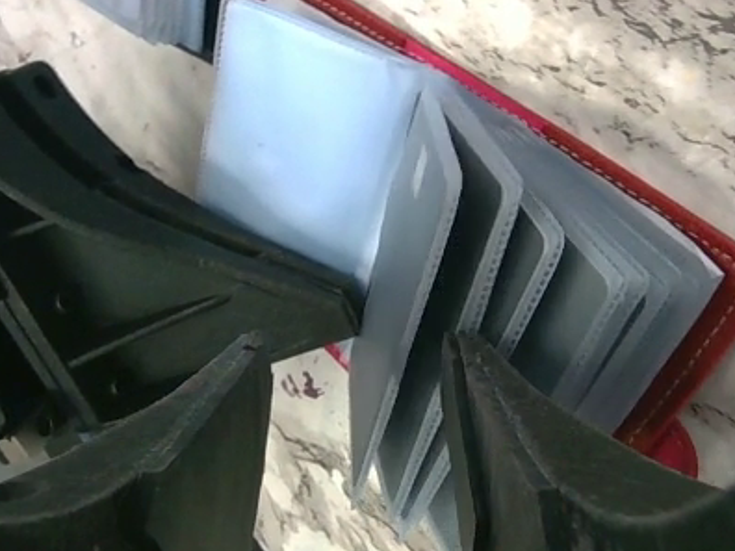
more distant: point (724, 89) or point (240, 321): point (240, 321)
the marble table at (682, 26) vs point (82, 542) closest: point (82, 542)
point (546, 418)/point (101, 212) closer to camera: point (546, 418)
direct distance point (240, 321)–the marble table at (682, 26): 133 mm
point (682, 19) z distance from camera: 137 mm
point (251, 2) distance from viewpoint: 190 mm
